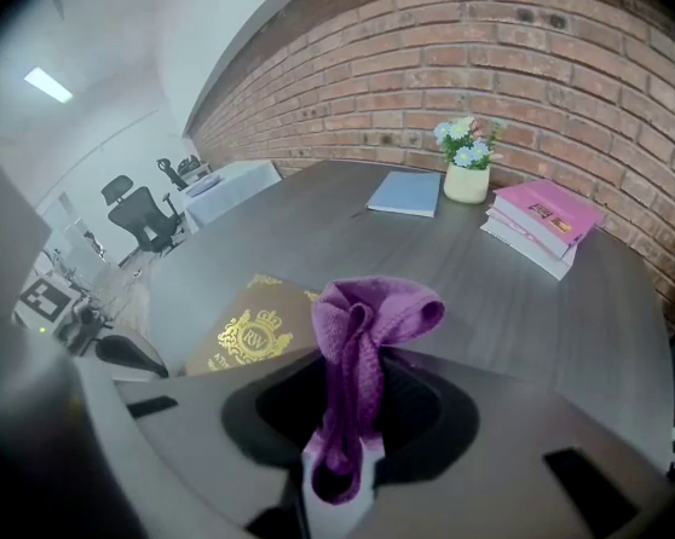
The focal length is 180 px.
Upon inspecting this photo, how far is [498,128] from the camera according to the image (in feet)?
0.877

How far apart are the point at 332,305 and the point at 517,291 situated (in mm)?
264

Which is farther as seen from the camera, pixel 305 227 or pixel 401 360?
pixel 305 227

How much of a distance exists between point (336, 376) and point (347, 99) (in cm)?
74.5

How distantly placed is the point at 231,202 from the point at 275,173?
1.103ft

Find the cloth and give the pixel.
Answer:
(364, 314)

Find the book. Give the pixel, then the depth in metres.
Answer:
[249,334], 0.189 metres

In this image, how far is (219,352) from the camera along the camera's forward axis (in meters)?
0.180

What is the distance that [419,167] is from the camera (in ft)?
1.609

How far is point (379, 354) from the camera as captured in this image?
94 mm

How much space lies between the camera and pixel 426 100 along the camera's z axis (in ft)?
1.110

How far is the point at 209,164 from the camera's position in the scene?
2333 millimetres

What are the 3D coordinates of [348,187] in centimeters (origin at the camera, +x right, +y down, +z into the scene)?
(3.1, -23.2, 48.8)

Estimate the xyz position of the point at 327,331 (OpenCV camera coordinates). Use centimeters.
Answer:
(-0.6, 3.4, 9.7)

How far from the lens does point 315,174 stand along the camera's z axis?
62.4 centimetres

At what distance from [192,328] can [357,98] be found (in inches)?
29.71

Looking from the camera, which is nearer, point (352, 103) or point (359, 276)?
point (359, 276)

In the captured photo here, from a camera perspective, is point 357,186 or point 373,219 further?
point 357,186

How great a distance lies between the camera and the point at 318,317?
0.102m
